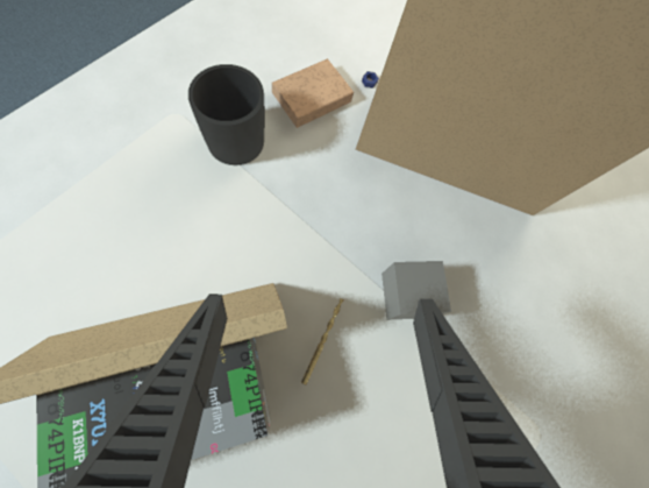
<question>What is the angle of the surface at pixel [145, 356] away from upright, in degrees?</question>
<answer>67</answer>
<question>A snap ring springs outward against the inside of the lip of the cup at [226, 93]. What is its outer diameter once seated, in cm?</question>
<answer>4</answer>
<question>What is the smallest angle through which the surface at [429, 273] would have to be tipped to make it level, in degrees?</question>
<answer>0</answer>
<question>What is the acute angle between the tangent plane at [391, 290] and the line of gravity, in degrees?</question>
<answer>0</answer>
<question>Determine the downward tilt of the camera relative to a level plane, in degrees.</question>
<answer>72</answer>
